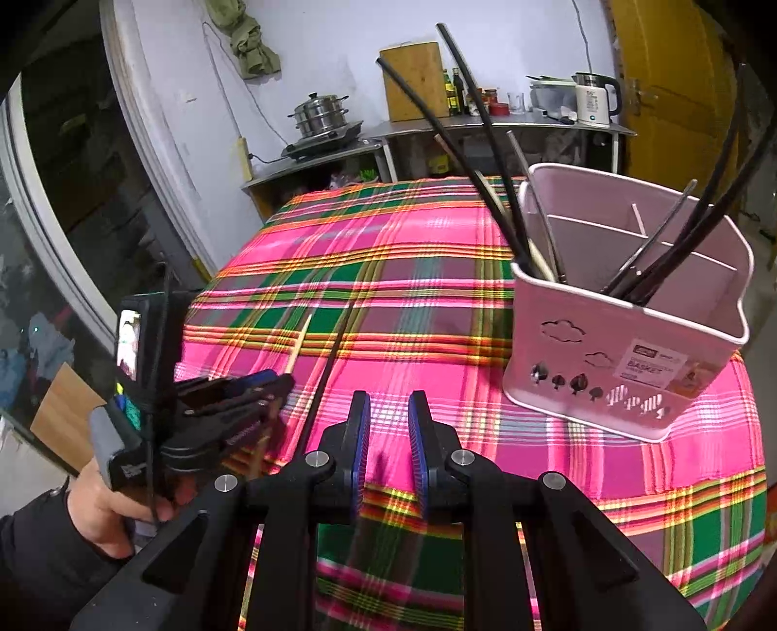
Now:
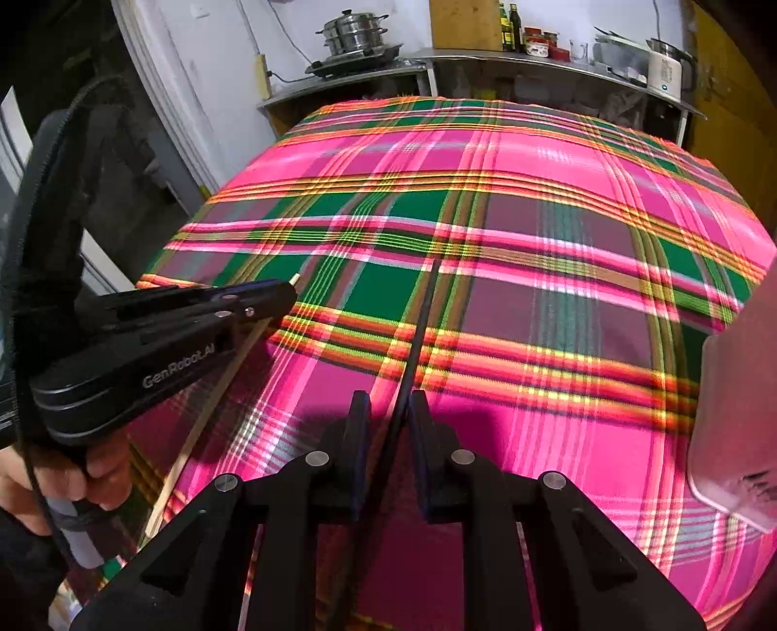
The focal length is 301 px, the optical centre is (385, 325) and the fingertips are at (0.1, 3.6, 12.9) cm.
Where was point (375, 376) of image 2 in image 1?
[317, 357]
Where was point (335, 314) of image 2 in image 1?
[300, 333]
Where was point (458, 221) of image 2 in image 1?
[366, 279]
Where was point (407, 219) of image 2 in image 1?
[339, 282]
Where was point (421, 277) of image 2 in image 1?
[343, 312]
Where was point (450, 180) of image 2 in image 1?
[366, 254]
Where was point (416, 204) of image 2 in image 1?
[345, 272]
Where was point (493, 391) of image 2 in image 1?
[371, 356]
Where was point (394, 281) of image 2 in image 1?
[330, 315]
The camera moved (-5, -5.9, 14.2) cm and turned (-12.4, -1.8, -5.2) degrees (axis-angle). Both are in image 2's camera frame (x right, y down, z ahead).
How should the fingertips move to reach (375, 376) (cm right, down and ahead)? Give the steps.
Same point in image 1: (317, 357)
Lens distortion: small
Without the rotation = (317, 357) rotated by (12.4, 1.8, 5.2) degrees = (327, 286)
Parallax in y = 286 − 376 = -90 px
Pixels from centre = 286 − 325 = -39 px
Depth = (focal length × move down − pixels from centre × move ahead) / parallax = (301 × (-5.9) − (-39) × 14.2) / (-90) = (-1775.9 − (-553.8)) / (-90) = -1222.1 / (-90) = 13.6 cm
Right of the camera = (x − centre x) × depth / focal length = (375 − 385) × 13.6 / 301 = -0.5 cm
Down from the camera = (y − centre y) × depth / focal length = (376 − 325) × 13.6 / 301 = 2.3 cm
From the fingertips = (right, down, depth) − fingertips = (-0.5, 2.3, 13.6) − (0.1, 3.6, 12.9) = (-0.6, -1.3, 0.7) cm
Would the fingertips close on that exact spot? maybe
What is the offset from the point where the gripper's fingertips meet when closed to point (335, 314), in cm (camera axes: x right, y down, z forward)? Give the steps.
Same point in image 1: (300, 333)
Lens distortion: small
Without the rotation = (300, 333) rotated by (12.4, 1.8, 5.2) degrees = (311, 260)
Parallax in y = 260 − 314 = -54 px
Pixels from centre = 260 − 325 = -65 px
Depth = (focal length × move down − pixels from centre × move ahead) / parallax = (301 × (-5.9) − (-65) × 14.2) / (-54) = (-1775.9 − (-923)) / (-54) = -852.9 / (-54) = 15.8 cm
Right of the camera = (x − centre x) × depth / focal length = (335 − 385) × 15.8 / 301 = -2.6 cm
Down from the camera = (y − centre y) × depth / focal length = (314 − 325) × 15.8 / 301 = -0.6 cm
From the fingertips = (right, down, depth) − fingertips = (-2.6, -0.6, 15.8) − (0.1, 3.6, 12.9) = (-2.7, -4.2, 2.9) cm
Would the fingertips close on that exact spot? no
